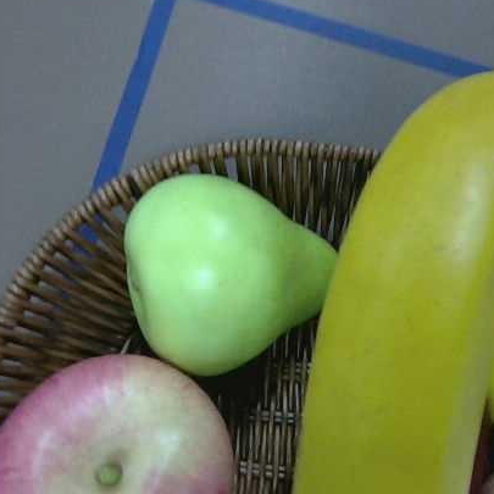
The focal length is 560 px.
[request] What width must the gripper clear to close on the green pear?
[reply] 69 millimetres
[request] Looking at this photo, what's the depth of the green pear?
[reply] 186 millimetres
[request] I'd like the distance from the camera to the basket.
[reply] 228 millimetres
